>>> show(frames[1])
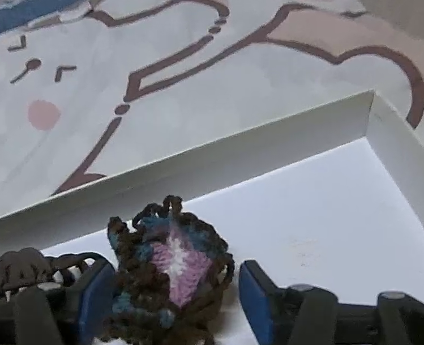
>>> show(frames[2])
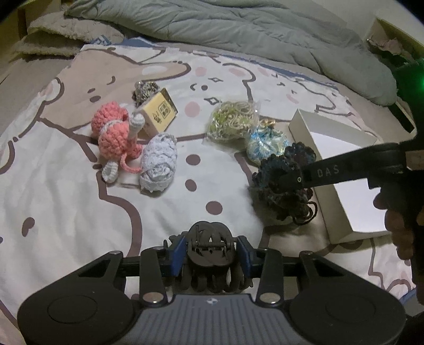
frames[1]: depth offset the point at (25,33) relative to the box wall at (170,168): 16 cm
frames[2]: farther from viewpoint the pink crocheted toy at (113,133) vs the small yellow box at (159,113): The small yellow box
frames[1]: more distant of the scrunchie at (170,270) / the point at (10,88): The point at (10,88)
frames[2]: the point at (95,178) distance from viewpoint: 24 cm
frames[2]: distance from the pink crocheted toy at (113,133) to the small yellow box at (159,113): 9 cm
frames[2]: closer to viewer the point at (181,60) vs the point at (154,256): The point at (154,256)
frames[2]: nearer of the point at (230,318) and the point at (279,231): The point at (230,318)
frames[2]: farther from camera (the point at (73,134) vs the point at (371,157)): The point at (73,134)
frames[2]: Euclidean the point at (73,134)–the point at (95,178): 11 cm
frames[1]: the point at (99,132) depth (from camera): 34 cm
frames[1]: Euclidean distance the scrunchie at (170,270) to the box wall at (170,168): 8 cm
